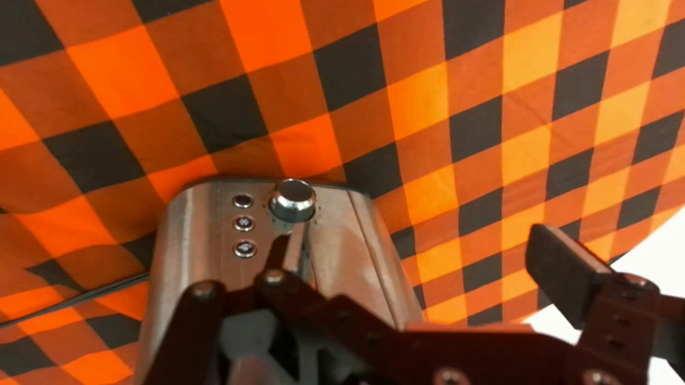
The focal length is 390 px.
| closer to camera (the round knob near 293,200 vs pixel 640,261) | the round knob near 293,200 |
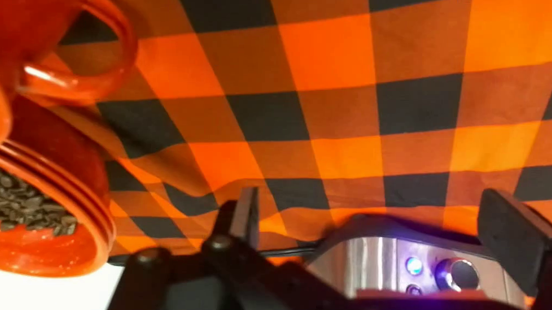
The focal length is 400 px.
| closer to camera (the mug near 24,26 vs the lit blue button near 414,265) | the mug |
